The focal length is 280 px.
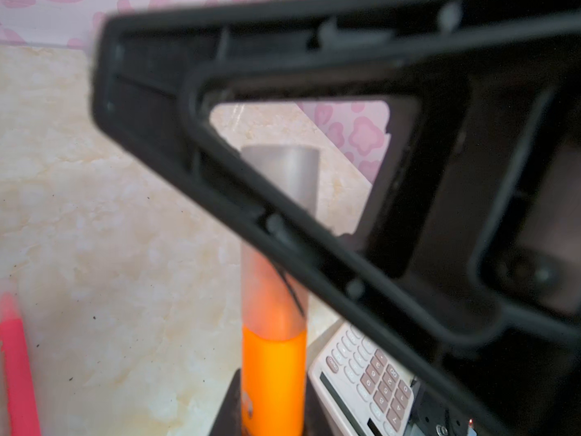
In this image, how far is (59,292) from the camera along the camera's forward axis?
9.40 inches

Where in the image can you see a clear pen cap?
(279, 173)

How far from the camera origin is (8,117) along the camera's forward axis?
0.312 metres

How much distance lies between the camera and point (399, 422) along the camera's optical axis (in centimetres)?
32.1

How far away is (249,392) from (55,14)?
624 mm

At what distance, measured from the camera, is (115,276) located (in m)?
0.272

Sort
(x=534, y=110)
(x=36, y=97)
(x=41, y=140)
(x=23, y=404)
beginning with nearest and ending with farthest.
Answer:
(x=534, y=110) < (x=23, y=404) < (x=41, y=140) < (x=36, y=97)

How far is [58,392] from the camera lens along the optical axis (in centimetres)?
20.2

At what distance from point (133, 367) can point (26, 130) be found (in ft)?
0.992

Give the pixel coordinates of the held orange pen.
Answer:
[273,377]

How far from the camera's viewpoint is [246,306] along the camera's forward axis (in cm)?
6.1

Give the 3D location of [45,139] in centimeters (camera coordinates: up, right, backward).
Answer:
(9.1, -30.5, -32.0)

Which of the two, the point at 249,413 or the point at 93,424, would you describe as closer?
the point at 249,413

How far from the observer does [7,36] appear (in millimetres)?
396

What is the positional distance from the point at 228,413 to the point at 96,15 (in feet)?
2.089

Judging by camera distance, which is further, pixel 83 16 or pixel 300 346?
pixel 83 16

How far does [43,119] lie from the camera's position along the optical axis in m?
0.335

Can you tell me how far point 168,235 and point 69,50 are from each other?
366mm

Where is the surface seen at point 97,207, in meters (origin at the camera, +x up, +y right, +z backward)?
(0.011, -0.226, -0.304)
